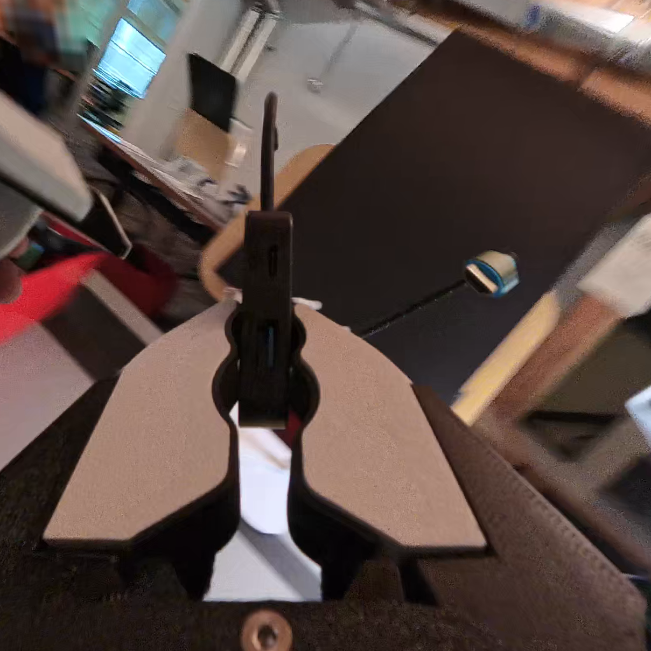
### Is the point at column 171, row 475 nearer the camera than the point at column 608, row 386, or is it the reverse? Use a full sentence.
Of the point at column 171, row 475 and the point at column 608, row 386, the camera is closer to the point at column 171, row 475.

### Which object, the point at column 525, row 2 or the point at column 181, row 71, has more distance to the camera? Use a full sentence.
Of the pair the point at column 525, row 2 and the point at column 181, row 71, the one farther out is the point at column 181, row 71.

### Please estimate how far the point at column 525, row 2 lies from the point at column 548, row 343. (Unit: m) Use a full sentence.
The 3D distance between the point at column 525, row 2 and the point at column 548, row 343 comes to 2.03 metres.

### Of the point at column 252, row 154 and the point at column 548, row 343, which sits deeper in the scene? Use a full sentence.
Between the point at column 252, row 154 and the point at column 548, row 343, the greater distance from the camera belongs to the point at column 252, row 154.

